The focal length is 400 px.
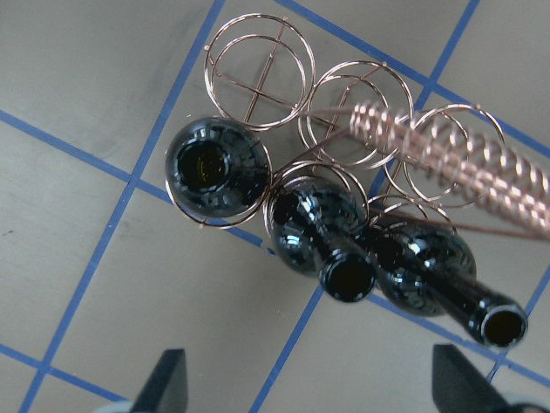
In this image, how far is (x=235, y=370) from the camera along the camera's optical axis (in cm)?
46.9

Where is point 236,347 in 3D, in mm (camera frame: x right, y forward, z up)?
(-44, 465, -162)

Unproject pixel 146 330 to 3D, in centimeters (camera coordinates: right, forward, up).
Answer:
(-14.5, 45.9, -14.0)

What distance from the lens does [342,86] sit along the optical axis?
1.405ft

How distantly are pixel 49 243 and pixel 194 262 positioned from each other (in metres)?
0.158

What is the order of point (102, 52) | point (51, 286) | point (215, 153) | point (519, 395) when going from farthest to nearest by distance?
1. point (519, 395)
2. point (51, 286)
3. point (102, 52)
4. point (215, 153)

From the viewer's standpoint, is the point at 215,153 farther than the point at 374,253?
No

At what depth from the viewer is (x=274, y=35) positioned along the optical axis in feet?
1.373

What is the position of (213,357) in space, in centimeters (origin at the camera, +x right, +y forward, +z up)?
(-7.1, 46.6, -17.4)

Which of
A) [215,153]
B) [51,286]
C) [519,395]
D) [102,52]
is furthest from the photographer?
[519,395]

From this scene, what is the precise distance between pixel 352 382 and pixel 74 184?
1.267 ft

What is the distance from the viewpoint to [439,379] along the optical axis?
0.139 meters

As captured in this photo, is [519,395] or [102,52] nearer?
[102,52]

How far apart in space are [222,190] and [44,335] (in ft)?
1.090

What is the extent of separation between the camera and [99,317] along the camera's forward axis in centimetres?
45.4

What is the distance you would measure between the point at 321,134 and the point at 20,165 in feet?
1.054

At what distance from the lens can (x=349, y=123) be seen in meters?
0.435

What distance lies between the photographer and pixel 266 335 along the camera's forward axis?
0.465m

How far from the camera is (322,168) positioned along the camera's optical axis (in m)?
0.439

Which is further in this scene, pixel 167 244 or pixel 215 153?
pixel 167 244

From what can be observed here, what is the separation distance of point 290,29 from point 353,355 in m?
0.371

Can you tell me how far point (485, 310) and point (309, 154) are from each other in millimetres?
264

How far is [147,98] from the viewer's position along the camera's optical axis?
0.423 metres
